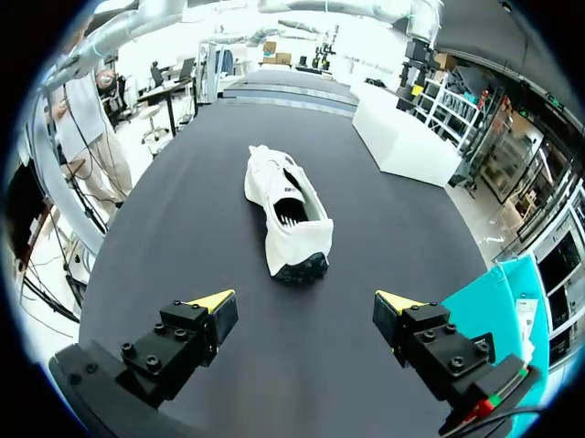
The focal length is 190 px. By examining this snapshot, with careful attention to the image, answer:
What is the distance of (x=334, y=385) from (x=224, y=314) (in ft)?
0.67

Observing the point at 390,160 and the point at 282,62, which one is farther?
the point at 282,62

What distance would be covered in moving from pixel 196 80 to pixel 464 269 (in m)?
2.64

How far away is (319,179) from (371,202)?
0.442 feet

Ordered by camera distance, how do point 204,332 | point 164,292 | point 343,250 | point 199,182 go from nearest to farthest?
point 204,332 → point 164,292 → point 343,250 → point 199,182

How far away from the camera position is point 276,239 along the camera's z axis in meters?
0.23

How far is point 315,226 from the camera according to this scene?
0.21 metres

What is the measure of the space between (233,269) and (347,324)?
18.8 centimetres

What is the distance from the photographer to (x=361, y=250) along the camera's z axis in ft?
1.11

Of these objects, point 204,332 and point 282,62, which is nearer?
point 204,332

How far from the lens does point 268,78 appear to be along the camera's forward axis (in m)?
1.35

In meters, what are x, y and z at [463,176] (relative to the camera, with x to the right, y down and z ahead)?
(2.721, -0.829, 2.410)

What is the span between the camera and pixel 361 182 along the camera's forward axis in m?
0.48

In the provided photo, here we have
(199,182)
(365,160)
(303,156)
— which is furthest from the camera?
(365,160)

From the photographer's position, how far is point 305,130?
624 mm

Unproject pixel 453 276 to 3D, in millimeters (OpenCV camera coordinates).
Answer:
(342, 122, 336)

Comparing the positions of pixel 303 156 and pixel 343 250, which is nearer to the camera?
pixel 343 250

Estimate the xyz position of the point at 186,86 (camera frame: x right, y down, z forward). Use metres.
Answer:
(-2.754, -3.202, 2.917)

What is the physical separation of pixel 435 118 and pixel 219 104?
13.568 feet

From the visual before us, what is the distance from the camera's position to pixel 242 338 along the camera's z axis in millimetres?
210

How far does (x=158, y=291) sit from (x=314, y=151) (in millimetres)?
508

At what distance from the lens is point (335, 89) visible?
135.7 centimetres

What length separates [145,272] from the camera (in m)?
0.23
